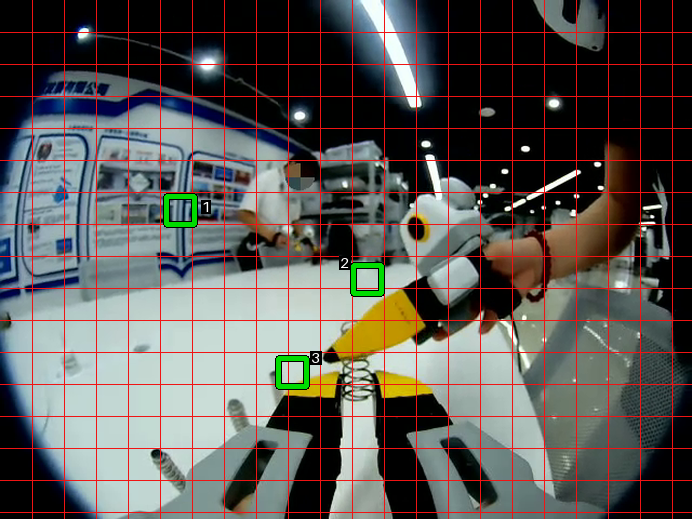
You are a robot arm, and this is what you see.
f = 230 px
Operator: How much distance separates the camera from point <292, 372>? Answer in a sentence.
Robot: I'd estimate 0.30 m.
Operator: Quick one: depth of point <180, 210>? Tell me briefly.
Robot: Estimated at 1.70 m.
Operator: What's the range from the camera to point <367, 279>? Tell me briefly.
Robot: Around 1.07 m.
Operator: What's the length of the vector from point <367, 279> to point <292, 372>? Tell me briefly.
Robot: Roughly 0.79 m in a straight line.
